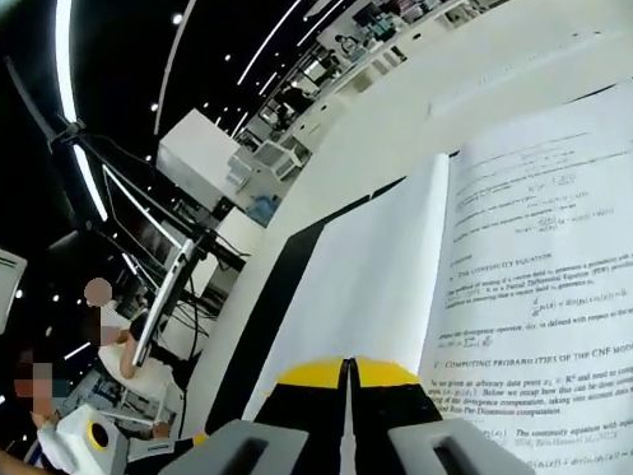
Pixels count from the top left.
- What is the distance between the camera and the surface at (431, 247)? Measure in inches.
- 6.1 in
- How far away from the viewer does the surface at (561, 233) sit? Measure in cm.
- 8.5 cm
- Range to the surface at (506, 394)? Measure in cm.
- 6.9 cm
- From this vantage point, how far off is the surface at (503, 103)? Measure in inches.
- 7.5 in
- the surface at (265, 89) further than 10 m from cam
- nope
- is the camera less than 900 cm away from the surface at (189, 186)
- yep
